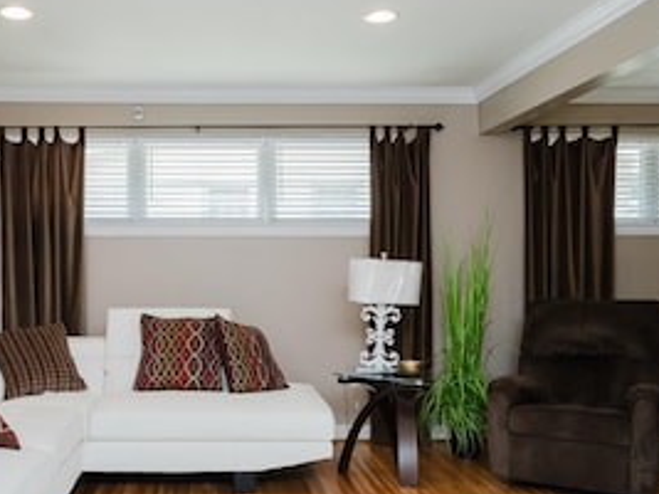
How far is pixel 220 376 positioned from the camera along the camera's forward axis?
506 centimetres

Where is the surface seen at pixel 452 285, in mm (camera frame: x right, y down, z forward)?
(772, 263, 5750)

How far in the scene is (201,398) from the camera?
4692mm

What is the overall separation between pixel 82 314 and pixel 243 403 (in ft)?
5.28

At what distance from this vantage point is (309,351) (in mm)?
5930

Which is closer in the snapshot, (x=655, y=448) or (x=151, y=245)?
(x=655, y=448)

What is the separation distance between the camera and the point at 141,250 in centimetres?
575

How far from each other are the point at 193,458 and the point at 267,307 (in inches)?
67.1

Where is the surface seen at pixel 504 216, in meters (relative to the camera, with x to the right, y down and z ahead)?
(1.17, -0.19, 6.21)

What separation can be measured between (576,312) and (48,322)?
325 centimetres

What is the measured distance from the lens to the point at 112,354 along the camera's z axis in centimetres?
512

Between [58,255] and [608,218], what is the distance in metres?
3.68

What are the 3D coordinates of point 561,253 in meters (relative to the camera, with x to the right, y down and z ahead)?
(1.51, 0.06, 6.08)

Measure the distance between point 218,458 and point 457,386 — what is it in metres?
1.81

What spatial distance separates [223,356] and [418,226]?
1.71 metres

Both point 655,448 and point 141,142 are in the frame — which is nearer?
point 655,448

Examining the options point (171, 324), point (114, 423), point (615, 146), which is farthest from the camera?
point (615, 146)

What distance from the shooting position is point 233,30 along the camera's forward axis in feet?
14.6

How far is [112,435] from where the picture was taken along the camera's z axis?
4309 millimetres

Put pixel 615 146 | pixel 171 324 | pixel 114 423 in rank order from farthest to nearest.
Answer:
1. pixel 615 146
2. pixel 171 324
3. pixel 114 423

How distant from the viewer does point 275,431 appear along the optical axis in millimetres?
4413

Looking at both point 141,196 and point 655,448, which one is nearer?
point 655,448

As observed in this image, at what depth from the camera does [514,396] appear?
478 centimetres
